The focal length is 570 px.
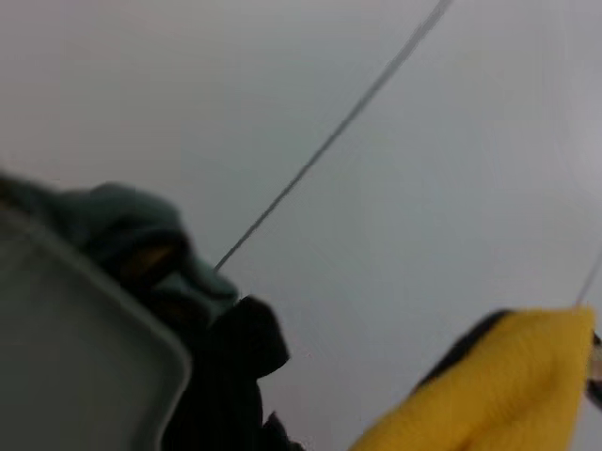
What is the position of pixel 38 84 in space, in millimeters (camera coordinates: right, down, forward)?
(-179, -101, 405)

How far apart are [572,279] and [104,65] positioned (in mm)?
571

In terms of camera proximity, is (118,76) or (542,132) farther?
(542,132)

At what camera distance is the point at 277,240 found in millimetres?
501

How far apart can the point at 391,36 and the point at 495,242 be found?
0.814ft

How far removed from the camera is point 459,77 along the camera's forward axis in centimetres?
58.6

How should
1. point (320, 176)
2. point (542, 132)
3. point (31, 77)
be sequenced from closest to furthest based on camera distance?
point (31, 77) → point (320, 176) → point (542, 132)

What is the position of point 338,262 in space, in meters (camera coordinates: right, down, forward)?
(0.040, 0.032, 0.532)

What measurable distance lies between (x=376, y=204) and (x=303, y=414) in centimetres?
20.7

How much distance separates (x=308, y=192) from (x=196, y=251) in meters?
0.116

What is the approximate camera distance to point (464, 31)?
1.918 ft

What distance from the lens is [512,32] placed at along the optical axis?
0.617 meters

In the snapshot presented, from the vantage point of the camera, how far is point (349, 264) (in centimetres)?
53.7

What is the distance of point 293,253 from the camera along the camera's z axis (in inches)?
20.03

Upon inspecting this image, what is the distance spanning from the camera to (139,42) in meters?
0.438

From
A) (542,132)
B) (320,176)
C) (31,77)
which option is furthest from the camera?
(542,132)

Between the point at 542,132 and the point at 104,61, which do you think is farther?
the point at 542,132

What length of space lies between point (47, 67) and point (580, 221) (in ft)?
1.960

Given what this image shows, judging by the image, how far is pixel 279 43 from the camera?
49.2 cm

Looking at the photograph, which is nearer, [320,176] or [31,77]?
[31,77]

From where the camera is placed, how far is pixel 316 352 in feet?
1.727

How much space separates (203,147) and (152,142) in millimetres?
41

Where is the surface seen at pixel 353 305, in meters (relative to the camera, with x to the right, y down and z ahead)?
(0.055, 0.074, 0.542)
